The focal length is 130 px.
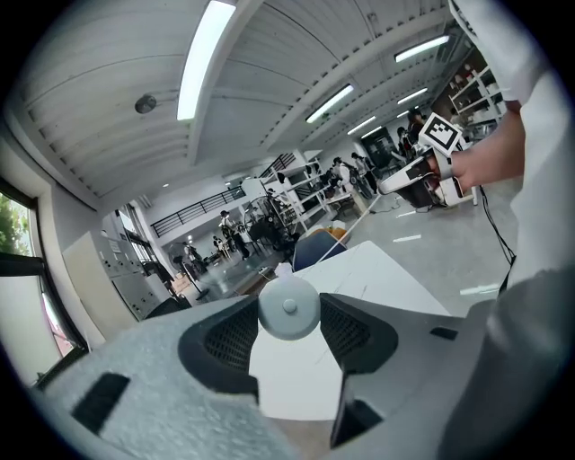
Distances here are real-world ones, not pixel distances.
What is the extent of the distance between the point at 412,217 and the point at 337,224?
1426 millimetres

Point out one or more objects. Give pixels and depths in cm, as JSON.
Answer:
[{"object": "small round tape measure", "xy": [289, 306], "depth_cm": 9.0}]

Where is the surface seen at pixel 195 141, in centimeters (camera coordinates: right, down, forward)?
(-142.7, -136.1, 165.8)

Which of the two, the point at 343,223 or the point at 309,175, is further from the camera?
the point at 309,175

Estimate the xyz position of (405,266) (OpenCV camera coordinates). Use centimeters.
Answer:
(128.2, 40.9, 116.5)

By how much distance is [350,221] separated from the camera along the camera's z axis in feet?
10.617

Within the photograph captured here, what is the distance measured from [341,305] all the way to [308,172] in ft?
13.300

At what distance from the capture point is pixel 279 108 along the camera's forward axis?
214.3 cm

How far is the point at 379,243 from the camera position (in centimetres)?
180.9

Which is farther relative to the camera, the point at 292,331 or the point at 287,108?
the point at 287,108

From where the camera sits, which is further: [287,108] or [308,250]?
[287,108]

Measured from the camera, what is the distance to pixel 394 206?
254.4cm

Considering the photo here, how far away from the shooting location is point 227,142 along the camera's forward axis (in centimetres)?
241.1

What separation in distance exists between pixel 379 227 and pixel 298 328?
8.770 ft

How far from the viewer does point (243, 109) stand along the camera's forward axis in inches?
68.40

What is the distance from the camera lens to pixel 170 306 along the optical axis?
2.886 ft

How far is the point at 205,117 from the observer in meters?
1.475

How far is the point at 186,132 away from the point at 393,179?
2.566 m
